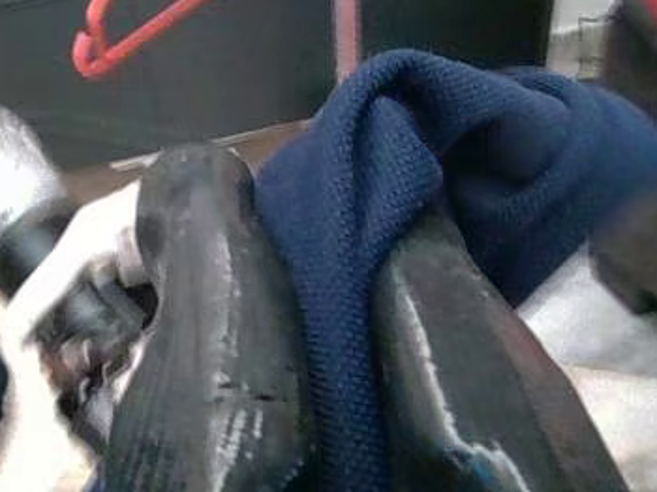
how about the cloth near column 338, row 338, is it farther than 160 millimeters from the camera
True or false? false
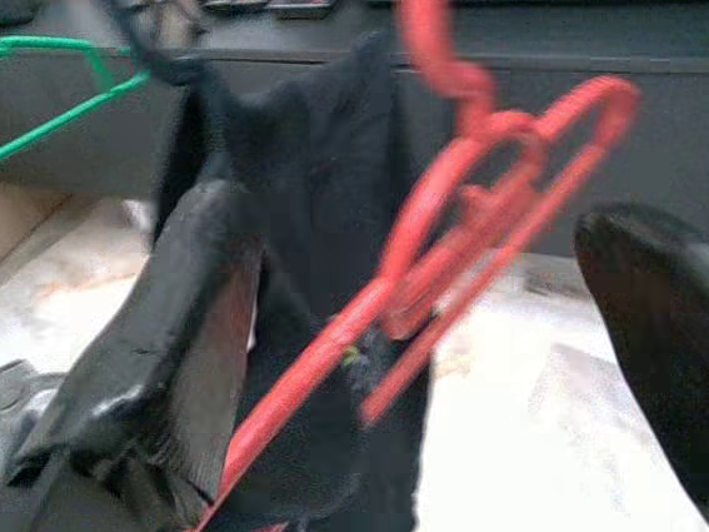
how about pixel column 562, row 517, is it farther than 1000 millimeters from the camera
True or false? false
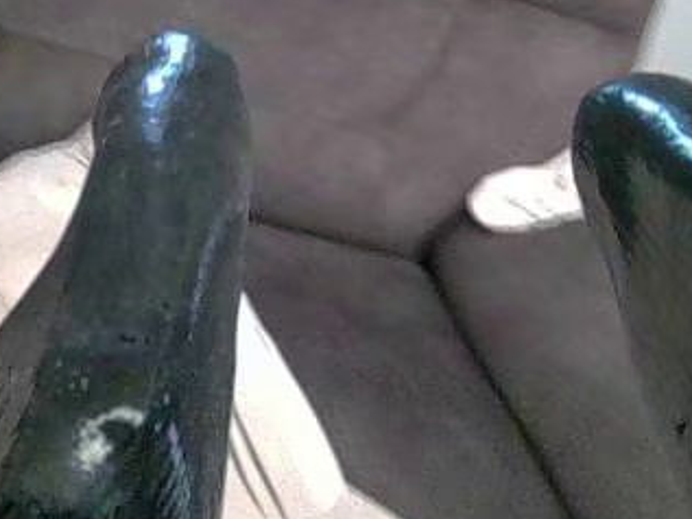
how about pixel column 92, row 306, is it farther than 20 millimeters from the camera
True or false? true
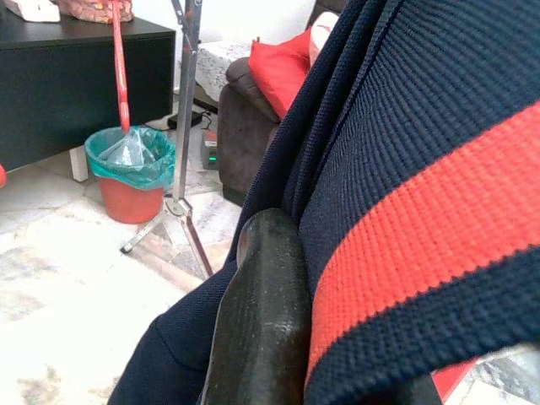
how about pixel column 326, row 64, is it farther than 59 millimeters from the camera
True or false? true
